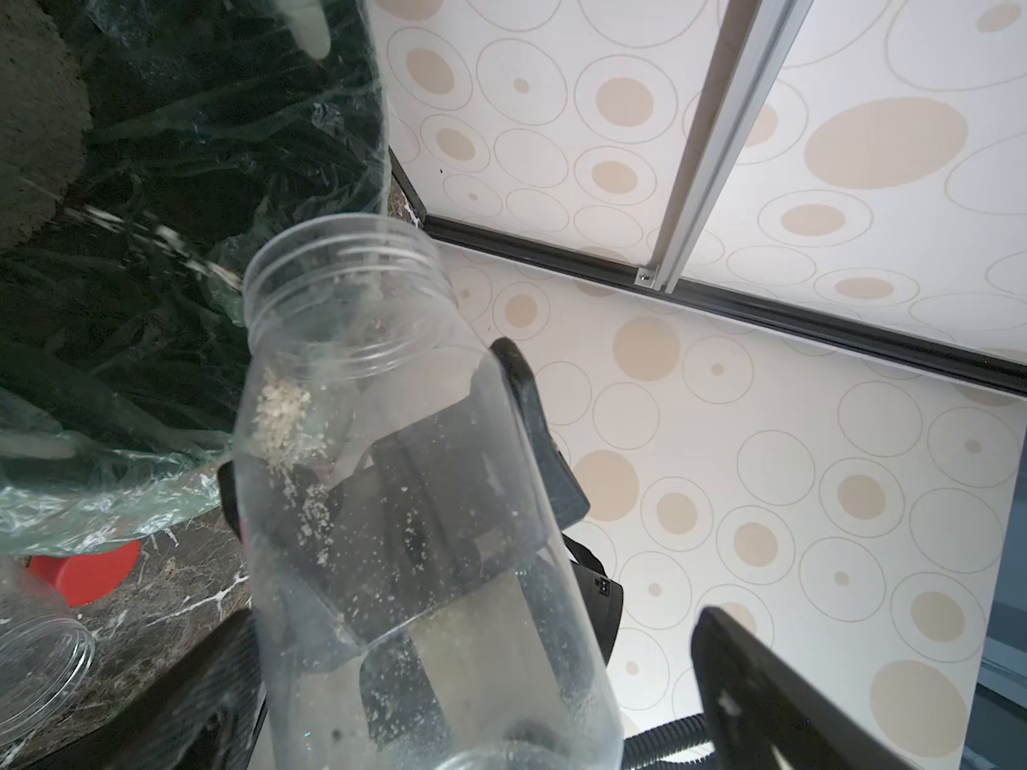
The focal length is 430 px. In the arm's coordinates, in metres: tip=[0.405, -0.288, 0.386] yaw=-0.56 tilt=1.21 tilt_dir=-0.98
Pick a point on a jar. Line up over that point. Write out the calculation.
Jar: at (24, 648)
Spot straight below the gripper: (5, 401)
Gap right in the picture ~ -0.071 m (as if seen from straight overhead; perspective puts the point's pixel right of the landing spot)
Gap up in the picture ~ -0.172 m
Picture right, in the arm's axes = (cos(yaw), sin(yaw)) = (cos(-0.56), sin(-0.56)) = (0.847, -0.531)
Picture up, in the arm's axes = (-sin(yaw), cos(yaw)) = (0.531, 0.847)
Move = gap right * picture right + gap up * picture up = -0.071 * (0.847, -0.531) + (-0.172) * (0.531, 0.847) = (-0.151, -0.108) m
Goal = tip + move = (0.405, -0.288) + (-0.151, -0.108) = (0.254, -0.396) m
Length of the move = sqrt((-0.151)**2 + (-0.108)**2) = 0.186 m
Lined up to begin with (within 0.02 m)? 0.186 >= 0.02, so no
